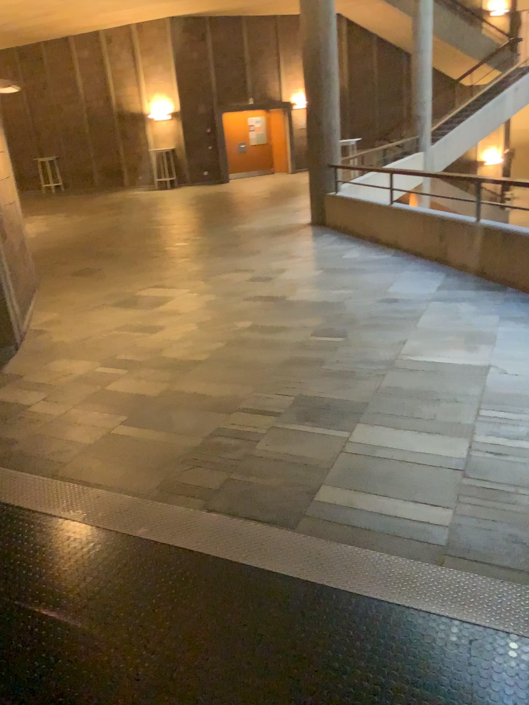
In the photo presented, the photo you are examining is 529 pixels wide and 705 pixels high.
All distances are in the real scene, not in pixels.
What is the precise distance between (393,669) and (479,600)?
0.43 m

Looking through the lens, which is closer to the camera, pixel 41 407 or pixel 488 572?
pixel 488 572

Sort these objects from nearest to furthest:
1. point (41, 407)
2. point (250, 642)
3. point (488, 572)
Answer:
point (250, 642), point (488, 572), point (41, 407)

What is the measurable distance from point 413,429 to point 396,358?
3.29 feet

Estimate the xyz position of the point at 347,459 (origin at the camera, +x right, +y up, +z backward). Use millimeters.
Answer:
(422, -580, -2941)

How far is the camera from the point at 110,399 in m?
3.85

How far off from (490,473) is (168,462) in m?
1.59

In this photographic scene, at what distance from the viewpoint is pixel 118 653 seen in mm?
1881

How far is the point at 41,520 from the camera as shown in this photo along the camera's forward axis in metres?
2.62

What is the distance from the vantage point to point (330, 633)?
6.24 ft

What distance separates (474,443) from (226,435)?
4.32ft

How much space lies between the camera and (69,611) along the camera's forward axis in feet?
6.76

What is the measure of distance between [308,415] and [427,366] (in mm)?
1000

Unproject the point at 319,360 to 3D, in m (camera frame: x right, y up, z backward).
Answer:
(0.40, -0.11, -4.17)

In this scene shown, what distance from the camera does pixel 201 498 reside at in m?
2.72

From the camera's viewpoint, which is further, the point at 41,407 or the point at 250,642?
the point at 41,407

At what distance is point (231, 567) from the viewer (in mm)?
2250

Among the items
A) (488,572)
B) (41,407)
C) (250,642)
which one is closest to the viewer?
(250,642)

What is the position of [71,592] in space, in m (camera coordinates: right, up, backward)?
(-0.71, -0.91, -2.15)

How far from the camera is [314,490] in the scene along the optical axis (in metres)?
2.72

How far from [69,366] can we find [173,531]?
2361 millimetres

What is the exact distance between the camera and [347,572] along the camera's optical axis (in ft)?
7.14
